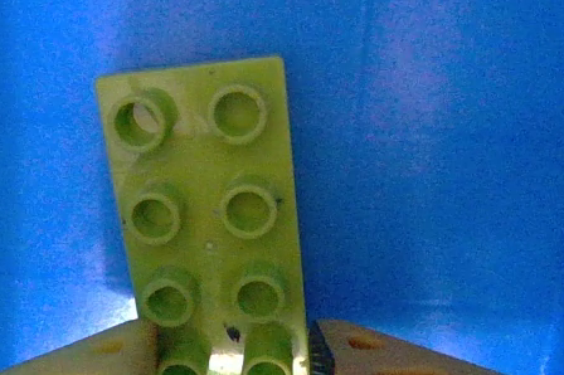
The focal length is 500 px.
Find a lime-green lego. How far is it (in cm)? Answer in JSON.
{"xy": [197, 134], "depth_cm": 7.7}
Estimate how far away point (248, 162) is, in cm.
7.8
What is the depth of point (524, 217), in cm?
8.9
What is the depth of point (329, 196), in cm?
9.2
